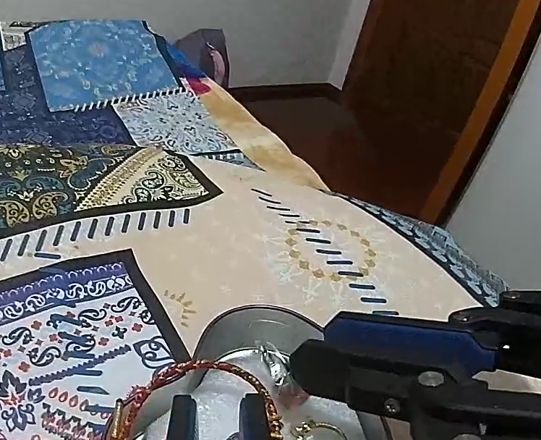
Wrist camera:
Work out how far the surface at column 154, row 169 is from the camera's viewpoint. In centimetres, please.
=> 29.4 centimetres.
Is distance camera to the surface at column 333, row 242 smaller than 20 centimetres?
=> No.
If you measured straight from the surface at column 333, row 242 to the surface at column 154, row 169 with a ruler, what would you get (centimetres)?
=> 12.8 centimetres.
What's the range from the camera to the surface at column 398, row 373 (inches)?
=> 4.4 inches.
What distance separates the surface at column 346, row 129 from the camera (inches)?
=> 81.0 inches.
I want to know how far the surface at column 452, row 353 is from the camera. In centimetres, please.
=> 12.1 centimetres.
